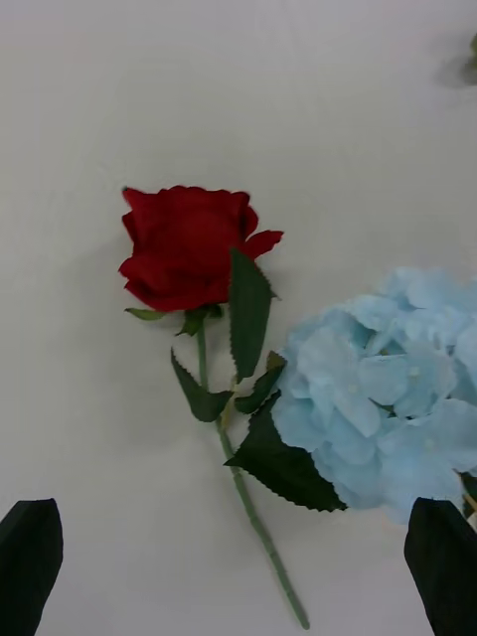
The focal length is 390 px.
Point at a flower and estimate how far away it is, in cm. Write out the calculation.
Pixel: (179, 245)
Edge pixels: (198, 306), (203, 190)
Size in pixels = √((203 - 198)² + (306 - 190)²) = 116 px
Real size ≈ 6.0 cm
Distance = focal length · real size / size in pixels = 390 · 6.0 / 116 = 20.2 cm
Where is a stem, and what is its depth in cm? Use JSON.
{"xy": [221, 424], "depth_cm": 26.0}
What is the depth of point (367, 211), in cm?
28.6
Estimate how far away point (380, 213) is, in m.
0.288
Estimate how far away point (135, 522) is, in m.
0.248
